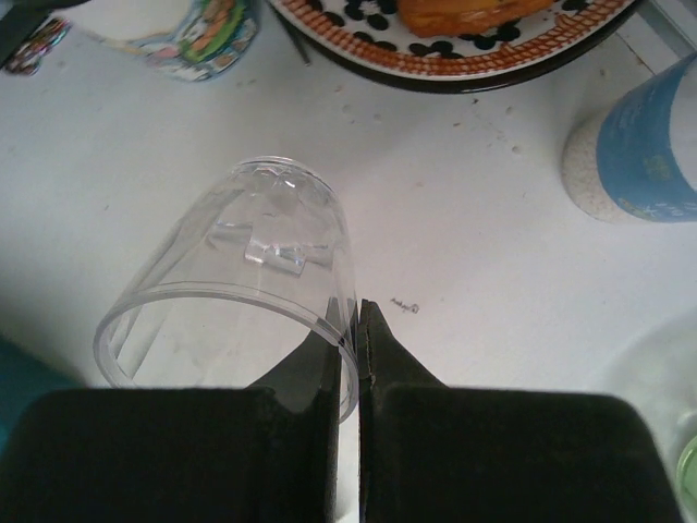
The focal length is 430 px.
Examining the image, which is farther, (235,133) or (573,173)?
(235,133)

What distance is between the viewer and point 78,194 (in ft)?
0.830

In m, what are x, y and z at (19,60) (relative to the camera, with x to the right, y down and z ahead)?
(-0.197, -0.121, 0.251)

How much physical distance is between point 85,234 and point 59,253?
2.1 cm

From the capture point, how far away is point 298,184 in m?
0.221

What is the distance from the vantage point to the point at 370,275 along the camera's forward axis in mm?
235

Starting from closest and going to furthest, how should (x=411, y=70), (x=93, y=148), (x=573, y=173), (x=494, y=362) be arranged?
(x=411, y=70) → (x=573, y=173) → (x=494, y=362) → (x=93, y=148)

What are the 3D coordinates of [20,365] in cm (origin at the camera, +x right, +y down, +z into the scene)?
(-20.1, 6.1, 25.6)

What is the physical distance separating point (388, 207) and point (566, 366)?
0.415 feet

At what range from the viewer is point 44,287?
0.259 metres

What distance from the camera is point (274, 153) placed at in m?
0.238

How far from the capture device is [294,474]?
4.8 cm

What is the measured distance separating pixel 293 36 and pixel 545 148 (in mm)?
148

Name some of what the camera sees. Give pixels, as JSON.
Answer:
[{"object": "clear cup", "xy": [261, 256]}]

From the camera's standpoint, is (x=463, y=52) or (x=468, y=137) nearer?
(x=463, y=52)

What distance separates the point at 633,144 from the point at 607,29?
0.055 meters

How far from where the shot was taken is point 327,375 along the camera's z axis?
0.085 m

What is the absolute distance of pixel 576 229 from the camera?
0.728 ft
